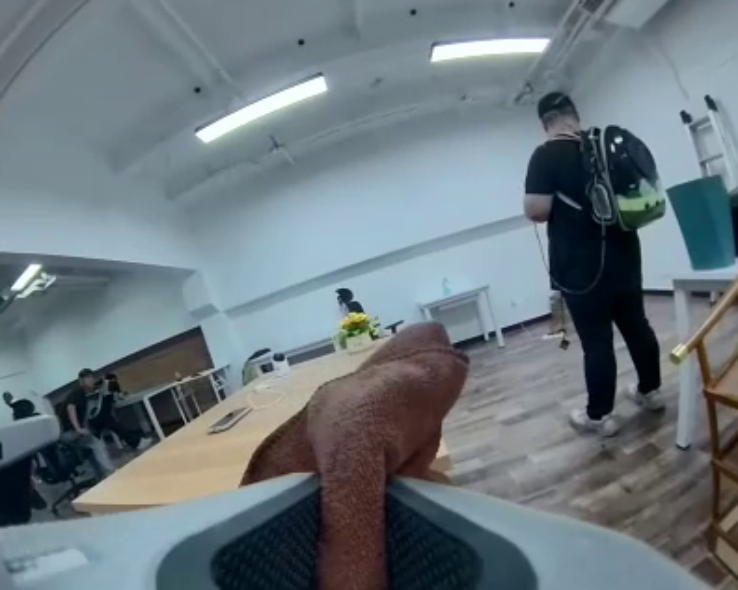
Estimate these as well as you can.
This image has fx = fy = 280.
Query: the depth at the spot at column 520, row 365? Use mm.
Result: The camera is 2325 mm from the spot at column 520, row 365.
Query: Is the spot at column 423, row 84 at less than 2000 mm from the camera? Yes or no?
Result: no
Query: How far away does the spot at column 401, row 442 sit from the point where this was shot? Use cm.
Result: Estimated at 9.4 cm.
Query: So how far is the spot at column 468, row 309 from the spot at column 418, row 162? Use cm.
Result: 196.3 cm or so.
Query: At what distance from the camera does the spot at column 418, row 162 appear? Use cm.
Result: 344.5 cm or so.
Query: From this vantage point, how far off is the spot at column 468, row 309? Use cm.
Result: 353.1 cm or so.
